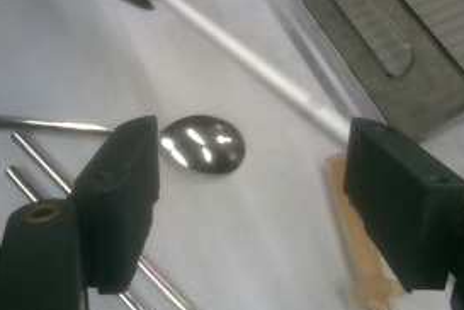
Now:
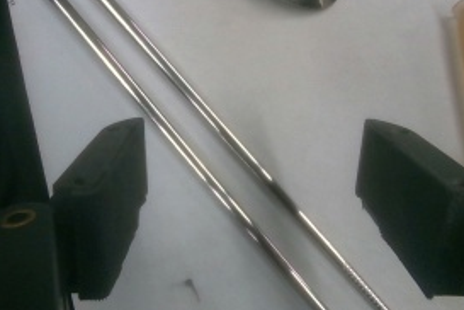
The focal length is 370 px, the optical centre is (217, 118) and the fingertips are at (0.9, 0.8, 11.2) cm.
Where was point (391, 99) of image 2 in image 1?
[289, 237]
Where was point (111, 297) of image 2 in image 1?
out of view
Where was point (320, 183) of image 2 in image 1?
out of view
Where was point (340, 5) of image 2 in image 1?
[245, 166]
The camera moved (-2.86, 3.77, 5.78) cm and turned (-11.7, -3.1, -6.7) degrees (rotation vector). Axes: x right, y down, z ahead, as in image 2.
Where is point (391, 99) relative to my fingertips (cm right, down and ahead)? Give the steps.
Match in image 1: (289, 237)
Lens distortion: small
Without the rotation = (289, 237) rotated by (11.7, 3.1, 6.7) degrees = (297, 167)
Disparity in x = 297 − 391 = -94 px
Pixels from centre = 297 − 217 = 80 px
Depth = (focal length × move right − pixels from centre × move ahead) / disparity = (370 × (-2.86) − 80 × 5.78) / (-94) = (-1058.2 − 462.4) / (-94) = -1520.6 / (-94) = 16.2 cm
Right of the camera = (x − centre x) × depth / focal length = (391 − 217) × 16.2 / 370 = 7.6 cm
Down from the camera = (y − centre y) × depth / focal length = (99 − 118) × 16.2 / 370 = -0.8 cm
From the fingertips = (right, down, depth) − fingertips = (7.6, -0.8, 16.2) − (0.9, 0.8, 11.2) = (6.7, -1.6, 5.0) cm
If I closed now, would that point be between the fingertips? no
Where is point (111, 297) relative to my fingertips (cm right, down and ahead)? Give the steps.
Match in image 1: out of view, so can't triangulate
Depth ≈ 14.4 cm
Right of the camera = (x − centre x) × depth / focal length = (111 − 217) × 14.4 / 370 = -4.1 cm
Down from the camera = (y − centre y) × depth / focal length = (297 − 118) × 14.4 / 370 = 7.0 cm
From the fingertips = (right, down, depth) − fingertips = (-4.1, 7.0, 14.4) − (0.9, 0.8, 11.2) = (-5.0, 6.2, 3.2) cm
If I closed now, would that point be between the fingertips? no
